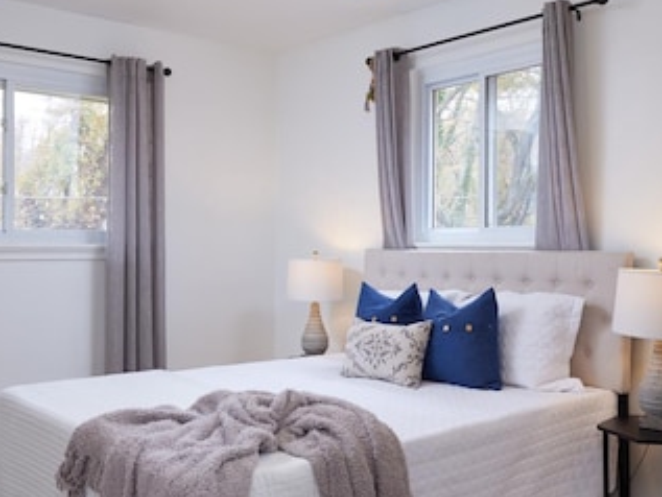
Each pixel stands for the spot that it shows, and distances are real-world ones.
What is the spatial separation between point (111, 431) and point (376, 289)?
6.92 ft

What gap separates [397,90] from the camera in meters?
4.13

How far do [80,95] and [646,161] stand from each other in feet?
10.2

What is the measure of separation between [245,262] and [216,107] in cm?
105

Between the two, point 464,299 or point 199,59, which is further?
point 199,59

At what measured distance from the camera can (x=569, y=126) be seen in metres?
3.26

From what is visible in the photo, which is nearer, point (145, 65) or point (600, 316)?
point (600, 316)

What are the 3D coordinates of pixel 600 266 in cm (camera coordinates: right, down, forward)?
(116, 8, 311)

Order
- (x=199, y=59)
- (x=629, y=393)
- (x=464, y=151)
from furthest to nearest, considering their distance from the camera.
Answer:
(x=199, y=59) → (x=464, y=151) → (x=629, y=393)

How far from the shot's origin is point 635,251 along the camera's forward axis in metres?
3.16

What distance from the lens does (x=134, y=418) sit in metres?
2.30

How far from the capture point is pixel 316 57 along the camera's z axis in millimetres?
4796

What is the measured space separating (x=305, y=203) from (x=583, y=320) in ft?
7.31

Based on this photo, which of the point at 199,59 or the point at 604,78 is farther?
the point at 199,59

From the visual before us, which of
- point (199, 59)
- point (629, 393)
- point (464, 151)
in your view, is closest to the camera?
point (629, 393)

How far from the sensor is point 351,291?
4.45 metres

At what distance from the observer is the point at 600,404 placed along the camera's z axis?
296cm

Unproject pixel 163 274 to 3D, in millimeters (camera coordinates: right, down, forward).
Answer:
(-1003, 157, 4365)

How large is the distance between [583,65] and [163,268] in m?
2.59

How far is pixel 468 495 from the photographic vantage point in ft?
7.85

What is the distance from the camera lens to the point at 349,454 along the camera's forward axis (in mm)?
2060

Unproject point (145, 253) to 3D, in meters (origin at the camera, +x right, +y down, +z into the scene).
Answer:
(-1.09, 0.03, 4.27)

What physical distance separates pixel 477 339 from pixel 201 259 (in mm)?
2263
